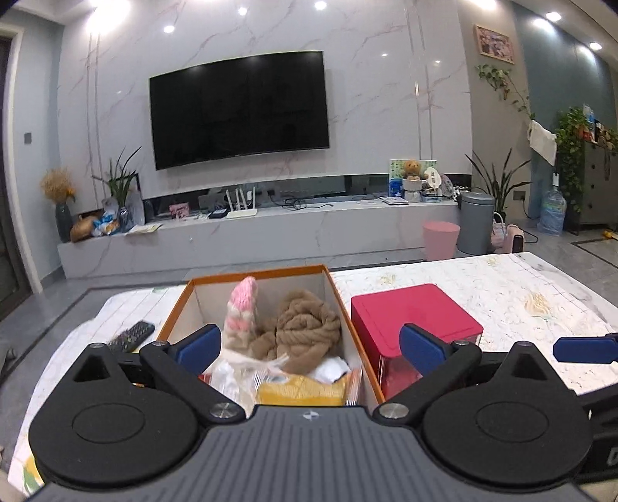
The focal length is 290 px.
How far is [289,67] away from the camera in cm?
150.9

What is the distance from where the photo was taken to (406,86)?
1675mm

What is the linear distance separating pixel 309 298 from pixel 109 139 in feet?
7.073

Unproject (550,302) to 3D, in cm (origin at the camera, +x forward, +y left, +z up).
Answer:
(43.1, -48.6, -8.4)

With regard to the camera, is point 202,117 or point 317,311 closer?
point 317,311

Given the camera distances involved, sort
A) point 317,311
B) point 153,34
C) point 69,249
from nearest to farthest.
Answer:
point 317,311
point 153,34
point 69,249

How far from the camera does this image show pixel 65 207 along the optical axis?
5.381 feet

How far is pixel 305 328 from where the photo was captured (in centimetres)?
34.9

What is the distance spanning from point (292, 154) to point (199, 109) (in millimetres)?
695

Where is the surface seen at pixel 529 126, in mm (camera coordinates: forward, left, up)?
(1778, -1904, 1164)

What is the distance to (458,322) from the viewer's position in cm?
25.3

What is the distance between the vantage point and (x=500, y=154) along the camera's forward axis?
1880mm

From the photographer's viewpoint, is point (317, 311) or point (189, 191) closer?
point (317, 311)

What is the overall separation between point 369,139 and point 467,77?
39.99 inches

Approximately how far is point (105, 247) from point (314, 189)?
1567 millimetres

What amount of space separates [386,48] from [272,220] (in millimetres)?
1453

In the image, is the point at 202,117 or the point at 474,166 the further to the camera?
the point at 474,166

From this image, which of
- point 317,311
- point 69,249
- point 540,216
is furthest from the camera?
point 540,216

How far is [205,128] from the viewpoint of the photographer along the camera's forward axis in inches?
63.43

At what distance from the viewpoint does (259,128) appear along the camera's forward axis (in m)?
1.645

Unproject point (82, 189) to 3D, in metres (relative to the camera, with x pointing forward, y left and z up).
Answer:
(1.720, 1.812, 0.565)

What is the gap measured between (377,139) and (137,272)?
1897 millimetres

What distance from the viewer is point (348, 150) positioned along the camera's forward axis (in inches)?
71.83
